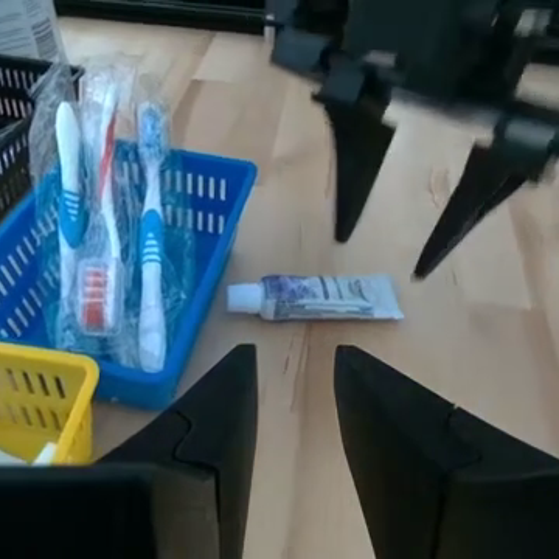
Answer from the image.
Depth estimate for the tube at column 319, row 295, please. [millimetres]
approximately 280 millimetres
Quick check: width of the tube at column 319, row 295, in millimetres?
approximately 25 millimetres
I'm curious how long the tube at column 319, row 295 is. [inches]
approximately 4.0 inches
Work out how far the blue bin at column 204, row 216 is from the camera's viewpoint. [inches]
approximately 12.6 inches
